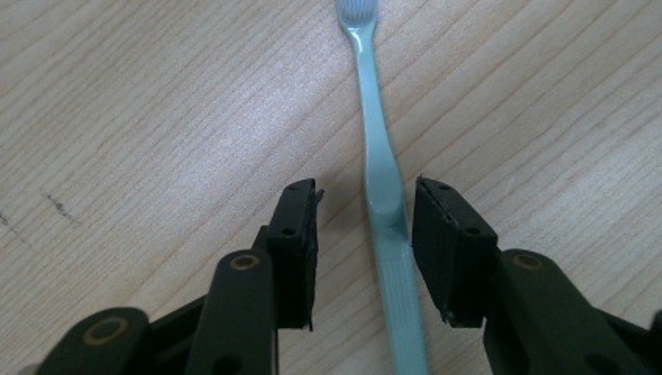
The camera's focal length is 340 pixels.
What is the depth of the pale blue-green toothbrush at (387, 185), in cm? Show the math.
Physical size: about 1.2 cm
Edges: (366, 189), (401, 184)
Size in pixels = sqrt((401 - 366)^2 + (189 - 184)^2) = 35 px
Depth = focal length * physical size / size in pixels = 340 * 1.2 / 35 = 11.7 cm
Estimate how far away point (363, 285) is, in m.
0.125
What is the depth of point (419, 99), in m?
0.112
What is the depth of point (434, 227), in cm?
8.1
